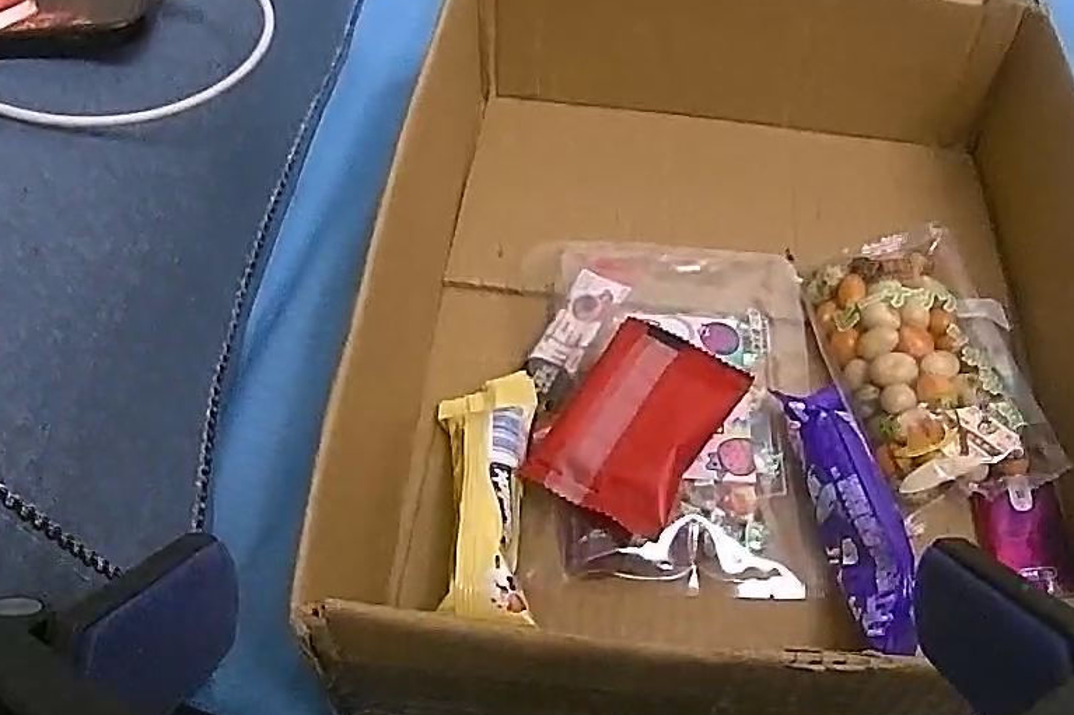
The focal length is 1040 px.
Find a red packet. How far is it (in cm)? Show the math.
Pixel: (633, 430)
Endpoints: (574, 387), (695, 461)
Apparent size = sqrt((695 - 574)**2 + (461 - 387)**2) = 142 px
Actual size ~ 5.3 cm
Distance from the camera = focal length * actual size / apparent size = 1040 * 5.3 / 142 = 38.8 cm
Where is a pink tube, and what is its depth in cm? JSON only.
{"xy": [1025, 528], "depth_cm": 37.8}
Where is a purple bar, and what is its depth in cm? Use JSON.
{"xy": [853, 521], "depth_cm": 36.1}
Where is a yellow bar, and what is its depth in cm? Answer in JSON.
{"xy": [489, 500], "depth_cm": 35.7}
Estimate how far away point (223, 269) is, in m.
0.417
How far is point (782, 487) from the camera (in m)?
0.389
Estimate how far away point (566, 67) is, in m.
0.526
